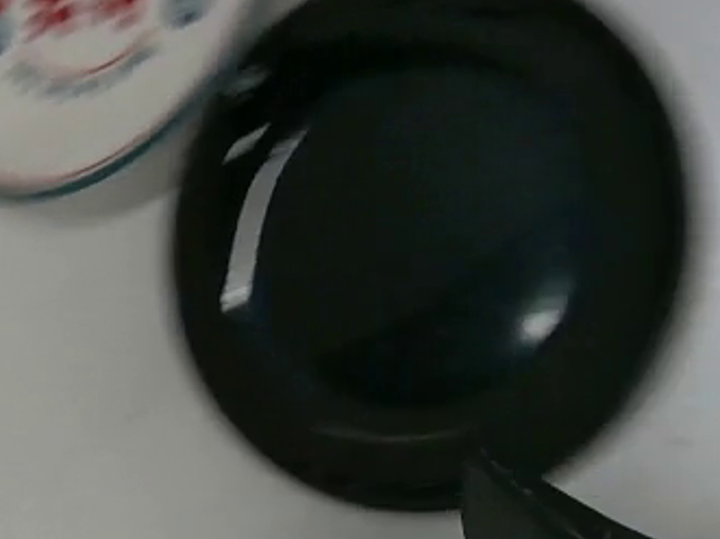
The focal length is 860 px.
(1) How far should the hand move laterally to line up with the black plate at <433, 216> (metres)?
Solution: right 0.060
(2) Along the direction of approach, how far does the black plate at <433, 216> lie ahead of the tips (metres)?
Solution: 0.105
